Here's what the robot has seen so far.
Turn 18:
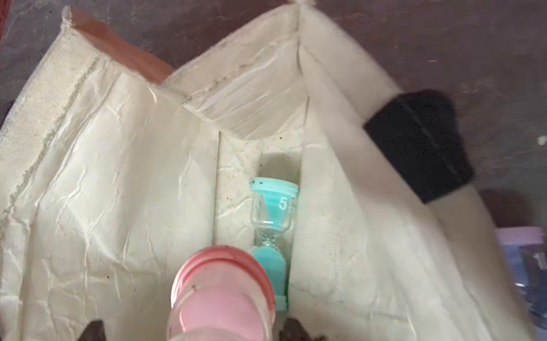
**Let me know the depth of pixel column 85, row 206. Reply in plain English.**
The distance between the lens and pixel column 85, row 206 is 25.2 cm.

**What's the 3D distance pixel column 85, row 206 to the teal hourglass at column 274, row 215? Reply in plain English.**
distance from pixel column 85, row 206 to the teal hourglass at column 274, row 215 is roughly 17.1 cm

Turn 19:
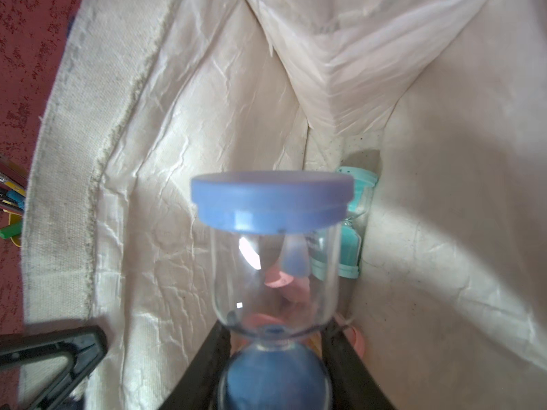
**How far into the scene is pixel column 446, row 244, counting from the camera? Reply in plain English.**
The z-distance from the camera to pixel column 446, row 244 is 18.0 cm.

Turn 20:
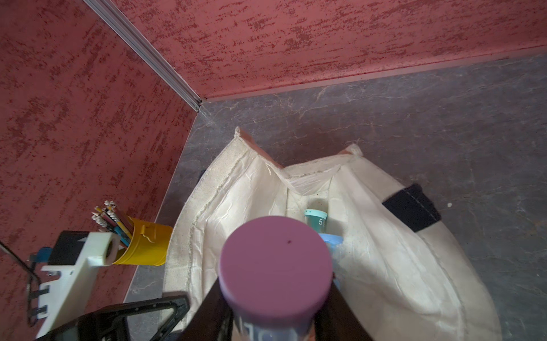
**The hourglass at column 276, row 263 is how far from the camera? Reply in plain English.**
The scene depth at the hourglass at column 276, row 263 is 7.2 cm.

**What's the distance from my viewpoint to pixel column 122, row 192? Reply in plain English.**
Pixel column 122, row 192 is at a depth of 52.1 cm.

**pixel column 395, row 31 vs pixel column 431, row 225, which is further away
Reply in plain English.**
Looking at pixel column 395, row 31 and pixel column 431, row 225, the one further back is pixel column 395, row 31.

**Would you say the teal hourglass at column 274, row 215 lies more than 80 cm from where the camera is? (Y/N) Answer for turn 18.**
N.

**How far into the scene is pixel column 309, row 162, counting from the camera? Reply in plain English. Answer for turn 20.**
The scene depth at pixel column 309, row 162 is 18.4 cm.

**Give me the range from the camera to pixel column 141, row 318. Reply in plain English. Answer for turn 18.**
In camera coordinates, pixel column 141, row 318 has a depth of 29.8 cm.

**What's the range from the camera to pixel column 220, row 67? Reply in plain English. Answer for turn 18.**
The camera is separated from pixel column 220, row 67 by 17.6 cm.

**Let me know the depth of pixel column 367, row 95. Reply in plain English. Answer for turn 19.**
The scene depth at pixel column 367, row 95 is 14.9 cm.

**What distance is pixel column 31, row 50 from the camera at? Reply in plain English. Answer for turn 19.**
The range from the camera to pixel column 31, row 50 is 37.0 cm.

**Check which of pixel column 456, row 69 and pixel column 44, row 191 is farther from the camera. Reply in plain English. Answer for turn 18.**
Given pixel column 456, row 69 and pixel column 44, row 191, the farther one from the lens is pixel column 456, row 69.

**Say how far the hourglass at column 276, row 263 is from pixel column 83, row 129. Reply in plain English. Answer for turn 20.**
The actual distance between the hourglass at column 276, row 263 and pixel column 83, row 129 is close to 58.4 cm.

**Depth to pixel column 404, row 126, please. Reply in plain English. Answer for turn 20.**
The distance between the lens and pixel column 404, row 126 is 39.0 cm.

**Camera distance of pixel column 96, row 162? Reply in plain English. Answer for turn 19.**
Along the camera's viewing axis, pixel column 96, row 162 is 11.9 cm out.

